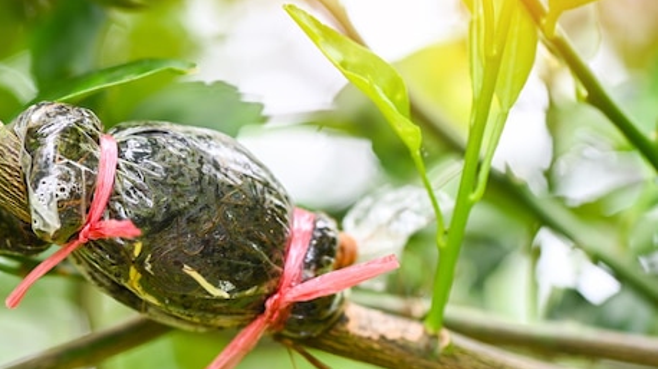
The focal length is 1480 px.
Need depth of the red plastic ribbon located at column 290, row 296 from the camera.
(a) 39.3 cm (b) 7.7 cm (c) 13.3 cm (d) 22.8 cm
(a) 39.3 cm
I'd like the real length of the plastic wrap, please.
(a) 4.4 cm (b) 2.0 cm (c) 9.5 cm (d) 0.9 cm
(c) 9.5 cm
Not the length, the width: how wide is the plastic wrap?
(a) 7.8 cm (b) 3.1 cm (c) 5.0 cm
(c) 5.0 cm
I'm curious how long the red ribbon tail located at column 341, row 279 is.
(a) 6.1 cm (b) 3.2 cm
(b) 3.2 cm
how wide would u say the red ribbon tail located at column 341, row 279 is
0.5 cm
